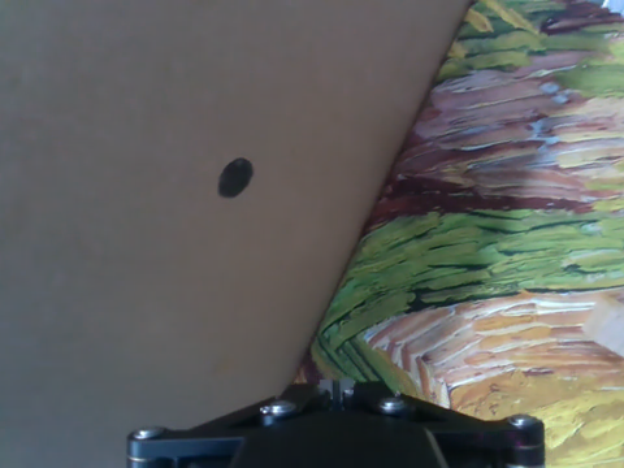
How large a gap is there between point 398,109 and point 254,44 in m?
0.143

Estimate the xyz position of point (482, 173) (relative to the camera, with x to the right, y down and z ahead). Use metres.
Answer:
(0.119, -0.042, 0.403)

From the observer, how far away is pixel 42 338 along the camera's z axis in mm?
255

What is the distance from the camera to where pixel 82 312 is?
0.868 feet

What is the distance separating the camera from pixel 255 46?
10.77 inches

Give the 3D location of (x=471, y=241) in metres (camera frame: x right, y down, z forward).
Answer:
(0.112, 0.005, 0.409)

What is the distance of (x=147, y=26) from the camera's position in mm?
230

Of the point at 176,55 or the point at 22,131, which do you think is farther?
the point at 176,55

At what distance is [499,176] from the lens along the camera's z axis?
15.81 inches

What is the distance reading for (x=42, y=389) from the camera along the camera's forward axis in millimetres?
266

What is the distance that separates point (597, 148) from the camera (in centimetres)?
38.9

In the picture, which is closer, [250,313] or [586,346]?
[250,313]

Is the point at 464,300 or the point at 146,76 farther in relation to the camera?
the point at 464,300

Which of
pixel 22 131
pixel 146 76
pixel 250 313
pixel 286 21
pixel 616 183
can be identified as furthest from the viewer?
pixel 616 183

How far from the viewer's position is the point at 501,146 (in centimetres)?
40.0

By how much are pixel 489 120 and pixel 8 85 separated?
11.77 inches

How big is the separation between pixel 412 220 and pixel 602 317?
0.139 m

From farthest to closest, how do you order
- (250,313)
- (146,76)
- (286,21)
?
(250,313) → (286,21) → (146,76)

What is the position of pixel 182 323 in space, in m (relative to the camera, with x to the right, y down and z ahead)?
(-0.068, 0.047, 0.317)

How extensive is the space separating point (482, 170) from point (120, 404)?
270 mm

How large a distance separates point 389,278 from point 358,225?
4.4cm

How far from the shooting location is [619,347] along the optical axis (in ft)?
1.204
